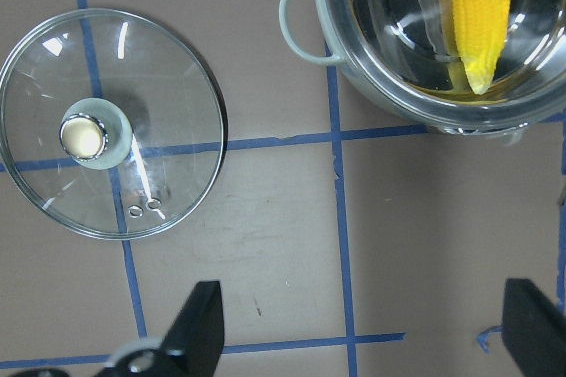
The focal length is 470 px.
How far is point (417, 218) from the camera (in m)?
0.502
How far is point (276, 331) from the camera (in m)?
0.532
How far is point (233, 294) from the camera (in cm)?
52.2
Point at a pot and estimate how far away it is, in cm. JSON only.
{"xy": [383, 8], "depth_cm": 41.4}
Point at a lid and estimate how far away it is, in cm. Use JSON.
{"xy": [112, 128], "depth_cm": 44.2}
